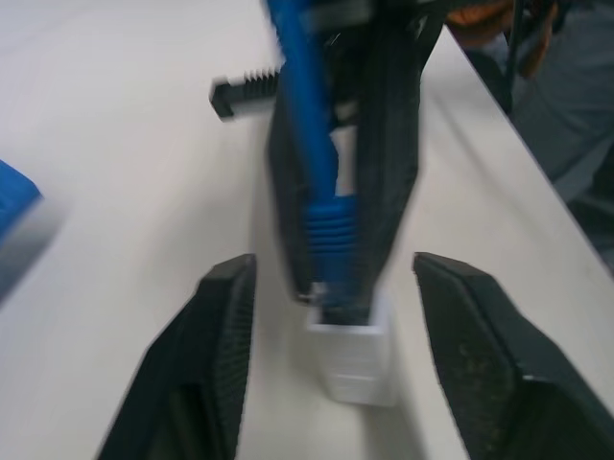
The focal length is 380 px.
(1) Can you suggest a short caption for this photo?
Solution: Gripper approaching a small white object
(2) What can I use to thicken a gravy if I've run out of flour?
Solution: Cornstarch mixed with cold water
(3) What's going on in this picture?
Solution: Dark gripper fingers reach toward a small white object on a pale surface, with a blurry black and blue device right above it.
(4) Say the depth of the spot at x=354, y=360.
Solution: 4.0 in
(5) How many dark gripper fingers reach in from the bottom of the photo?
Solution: Two
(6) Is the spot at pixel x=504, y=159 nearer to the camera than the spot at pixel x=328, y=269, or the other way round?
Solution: the spot at pixel x=328, y=269
